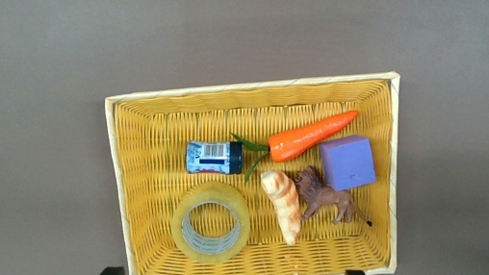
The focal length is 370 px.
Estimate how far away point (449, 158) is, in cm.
56.6
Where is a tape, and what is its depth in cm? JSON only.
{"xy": [204, 249], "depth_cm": 54.9}
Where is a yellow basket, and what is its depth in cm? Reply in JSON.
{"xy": [152, 126], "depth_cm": 54.2}
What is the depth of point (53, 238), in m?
0.57
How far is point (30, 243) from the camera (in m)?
0.57
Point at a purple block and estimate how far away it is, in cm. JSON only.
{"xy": [347, 156], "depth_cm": 50.3}
